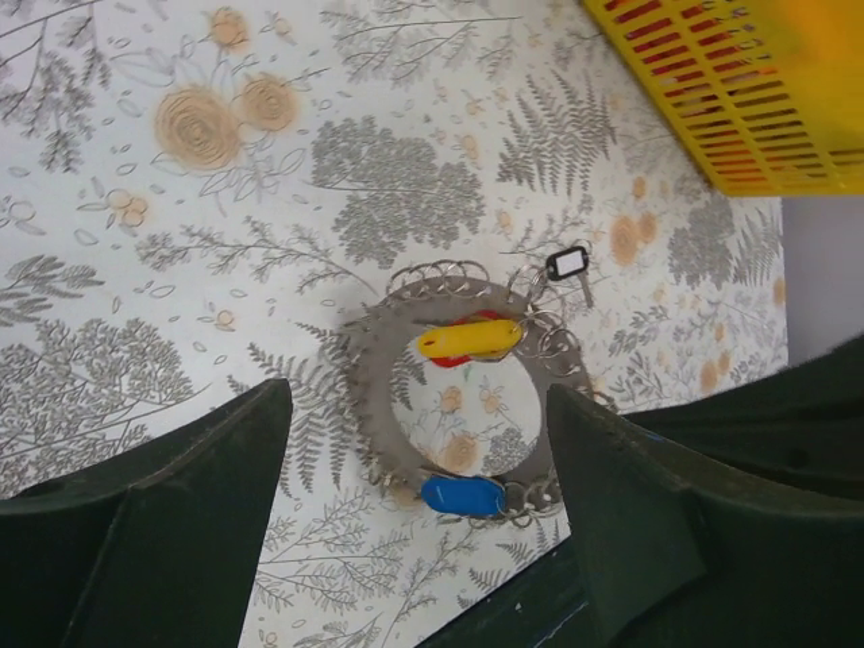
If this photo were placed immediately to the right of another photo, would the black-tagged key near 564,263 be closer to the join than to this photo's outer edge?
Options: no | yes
no

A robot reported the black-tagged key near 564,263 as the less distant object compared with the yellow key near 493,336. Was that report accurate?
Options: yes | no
no

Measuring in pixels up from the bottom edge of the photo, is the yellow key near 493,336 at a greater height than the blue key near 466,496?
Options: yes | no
yes

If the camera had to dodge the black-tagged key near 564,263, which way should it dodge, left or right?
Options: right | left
left

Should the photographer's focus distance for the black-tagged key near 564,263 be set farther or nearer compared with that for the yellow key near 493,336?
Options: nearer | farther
farther

